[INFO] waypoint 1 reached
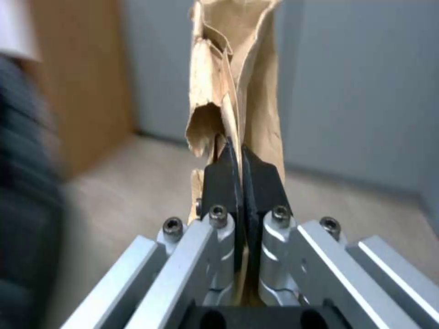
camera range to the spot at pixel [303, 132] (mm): 631
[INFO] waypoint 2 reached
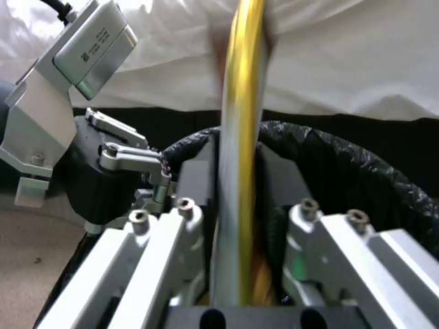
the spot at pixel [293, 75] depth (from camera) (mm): 388
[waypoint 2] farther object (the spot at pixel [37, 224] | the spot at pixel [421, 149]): spot at pixel [37, 224]
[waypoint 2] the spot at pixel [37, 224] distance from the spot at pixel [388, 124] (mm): 945
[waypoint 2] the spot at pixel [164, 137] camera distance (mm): 486
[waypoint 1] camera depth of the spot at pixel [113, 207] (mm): 566
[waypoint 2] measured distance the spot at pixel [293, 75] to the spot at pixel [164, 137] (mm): 279
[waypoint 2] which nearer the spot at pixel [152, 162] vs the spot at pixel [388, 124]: spot at pixel [152, 162]
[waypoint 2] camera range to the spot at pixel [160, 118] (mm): 466
